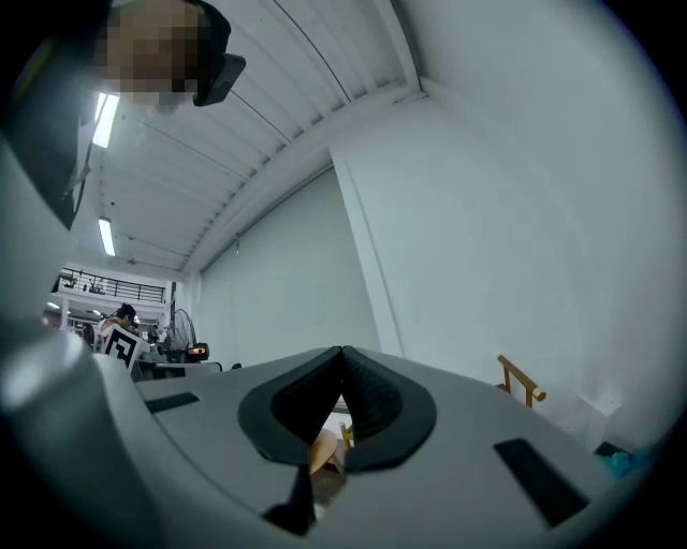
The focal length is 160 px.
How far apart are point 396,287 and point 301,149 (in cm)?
147.6

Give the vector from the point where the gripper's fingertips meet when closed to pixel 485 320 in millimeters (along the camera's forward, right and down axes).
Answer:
(469, 625, 175)

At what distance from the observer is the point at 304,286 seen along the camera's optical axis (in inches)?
50.90

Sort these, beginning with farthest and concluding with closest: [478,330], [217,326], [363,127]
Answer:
[217,326] > [363,127] > [478,330]

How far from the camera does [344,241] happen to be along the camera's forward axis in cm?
120.4

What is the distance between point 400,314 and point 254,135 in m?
1.998

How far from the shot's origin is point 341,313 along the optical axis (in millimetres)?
1100

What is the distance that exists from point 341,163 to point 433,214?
809 mm

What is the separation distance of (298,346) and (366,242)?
97.4cm

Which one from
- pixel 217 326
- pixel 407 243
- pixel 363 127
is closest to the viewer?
pixel 407 243

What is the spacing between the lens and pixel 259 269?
5.335 ft

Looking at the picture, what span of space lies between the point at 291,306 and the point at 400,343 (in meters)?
0.942

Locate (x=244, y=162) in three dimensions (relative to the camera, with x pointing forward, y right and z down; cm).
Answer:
(144.1, -113.8, -118.7)

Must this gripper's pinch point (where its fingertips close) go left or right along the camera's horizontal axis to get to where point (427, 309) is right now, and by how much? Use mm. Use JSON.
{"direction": "right", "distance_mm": 390}

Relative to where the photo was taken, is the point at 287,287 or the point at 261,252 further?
the point at 261,252

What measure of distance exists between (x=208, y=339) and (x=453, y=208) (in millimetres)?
3453

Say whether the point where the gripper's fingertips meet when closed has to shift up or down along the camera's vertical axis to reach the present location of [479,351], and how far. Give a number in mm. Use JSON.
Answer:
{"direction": "down", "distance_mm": 316}

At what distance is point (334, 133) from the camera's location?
1.214m

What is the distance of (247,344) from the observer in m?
1.543

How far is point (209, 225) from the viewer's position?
6.805ft

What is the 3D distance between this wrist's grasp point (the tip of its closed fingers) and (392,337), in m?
0.749

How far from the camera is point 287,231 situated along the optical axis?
152.3cm

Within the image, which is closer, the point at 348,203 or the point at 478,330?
the point at 478,330

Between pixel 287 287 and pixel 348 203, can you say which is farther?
pixel 287 287

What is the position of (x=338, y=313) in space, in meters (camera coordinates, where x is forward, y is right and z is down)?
(1.111, -0.055, 0.313)

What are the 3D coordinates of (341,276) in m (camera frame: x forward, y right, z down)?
(1.157, -0.034, 0.051)

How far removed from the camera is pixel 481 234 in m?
0.637
